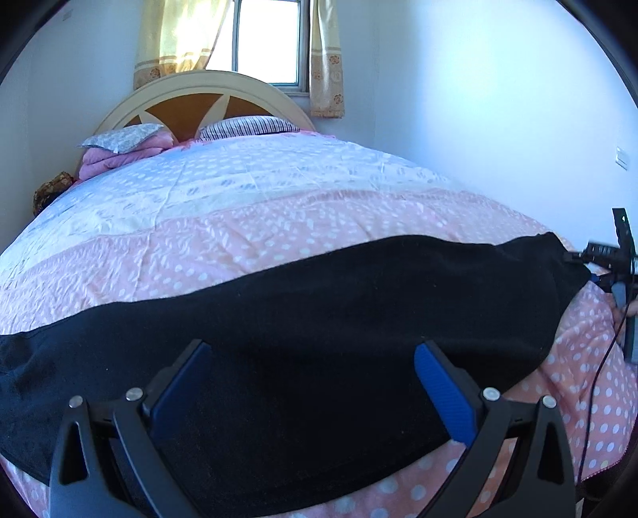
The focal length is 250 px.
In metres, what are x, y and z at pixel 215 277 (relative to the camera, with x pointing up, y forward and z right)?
(-0.004, 0.200, -0.083)

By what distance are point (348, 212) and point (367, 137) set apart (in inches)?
77.80

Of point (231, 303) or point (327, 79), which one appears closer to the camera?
point (231, 303)

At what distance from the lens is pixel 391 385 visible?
0.12 metres

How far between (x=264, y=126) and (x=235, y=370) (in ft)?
4.88

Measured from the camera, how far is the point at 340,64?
1318mm

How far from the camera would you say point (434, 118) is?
131.2cm

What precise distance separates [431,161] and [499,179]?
0.56 metres

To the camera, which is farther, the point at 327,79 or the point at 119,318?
the point at 327,79

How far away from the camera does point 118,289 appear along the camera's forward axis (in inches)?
7.82

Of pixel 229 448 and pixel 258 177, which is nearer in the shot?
pixel 229 448

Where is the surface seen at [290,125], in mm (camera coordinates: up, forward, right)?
(900, 1290, -131)

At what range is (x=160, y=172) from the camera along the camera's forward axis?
620mm

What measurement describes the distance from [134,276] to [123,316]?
0.347ft

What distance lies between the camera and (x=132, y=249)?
0.846 ft

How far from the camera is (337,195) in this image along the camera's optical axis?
0.38 meters

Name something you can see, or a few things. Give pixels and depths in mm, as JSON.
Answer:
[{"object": "pants", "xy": [319, 303], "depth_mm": 157}]

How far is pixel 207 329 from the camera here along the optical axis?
0.438 ft
